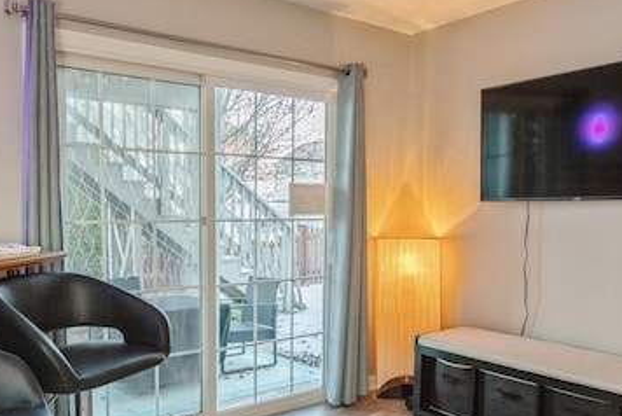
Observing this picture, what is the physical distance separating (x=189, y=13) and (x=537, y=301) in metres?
2.69

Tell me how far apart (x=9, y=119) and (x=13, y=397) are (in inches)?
57.1

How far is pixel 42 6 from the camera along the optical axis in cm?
225

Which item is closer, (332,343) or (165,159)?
(165,159)

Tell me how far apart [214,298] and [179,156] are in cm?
87

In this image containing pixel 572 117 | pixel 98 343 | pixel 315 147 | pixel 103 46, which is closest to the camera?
pixel 98 343

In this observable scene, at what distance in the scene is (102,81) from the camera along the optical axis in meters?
2.62

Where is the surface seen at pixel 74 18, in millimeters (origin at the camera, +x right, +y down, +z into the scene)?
(-1143, -915, 2369)

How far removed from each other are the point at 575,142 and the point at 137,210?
248 cm

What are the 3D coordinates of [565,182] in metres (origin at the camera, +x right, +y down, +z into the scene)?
(1.44, -0.15, 3.02)

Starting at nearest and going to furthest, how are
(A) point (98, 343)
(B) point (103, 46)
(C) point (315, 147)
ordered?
(A) point (98, 343) → (B) point (103, 46) → (C) point (315, 147)

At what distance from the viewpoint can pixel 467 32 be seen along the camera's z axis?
358 centimetres

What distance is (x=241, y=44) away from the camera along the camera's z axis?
9.90ft

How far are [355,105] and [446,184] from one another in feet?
2.97

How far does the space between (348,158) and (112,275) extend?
5.31ft

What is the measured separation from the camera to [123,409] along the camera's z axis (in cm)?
281

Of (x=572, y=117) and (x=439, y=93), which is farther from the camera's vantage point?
(x=439, y=93)

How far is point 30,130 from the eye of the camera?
7.42 feet

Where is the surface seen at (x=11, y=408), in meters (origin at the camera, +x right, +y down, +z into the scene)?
(-0.81, 0.54, 1.37)

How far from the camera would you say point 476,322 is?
3.58m

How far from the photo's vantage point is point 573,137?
9.78 feet

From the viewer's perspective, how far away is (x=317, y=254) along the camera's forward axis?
11.6 ft

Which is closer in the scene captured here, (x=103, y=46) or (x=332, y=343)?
(x=103, y=46)
